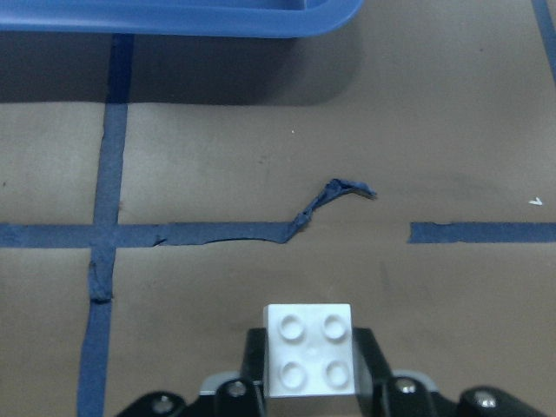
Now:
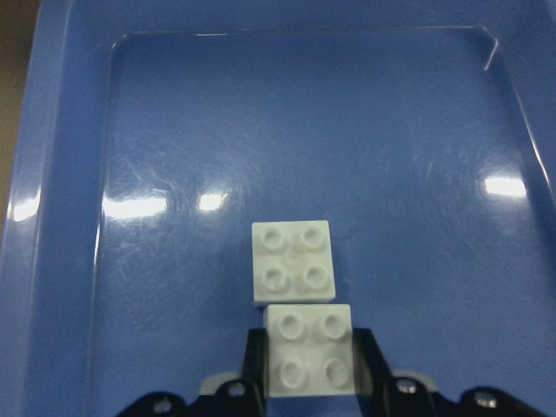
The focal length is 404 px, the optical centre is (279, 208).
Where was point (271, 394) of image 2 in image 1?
moved
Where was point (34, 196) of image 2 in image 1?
out of view
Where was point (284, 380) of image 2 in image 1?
moved
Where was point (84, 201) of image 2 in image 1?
out of view
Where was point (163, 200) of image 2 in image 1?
out of view
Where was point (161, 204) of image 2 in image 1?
out of view
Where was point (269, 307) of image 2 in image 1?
moved
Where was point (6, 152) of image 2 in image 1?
out of view
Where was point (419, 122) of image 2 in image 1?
out of view
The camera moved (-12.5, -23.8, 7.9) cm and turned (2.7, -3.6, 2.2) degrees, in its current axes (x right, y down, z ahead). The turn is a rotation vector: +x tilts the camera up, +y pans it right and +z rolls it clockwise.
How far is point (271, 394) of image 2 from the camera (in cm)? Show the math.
In image 1: it moved, so can't triangulate
Depth ~ 14.3 cm
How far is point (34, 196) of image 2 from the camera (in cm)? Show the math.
In image 1: out of view, so can't triangulate
Depth ~ 15.4 cm
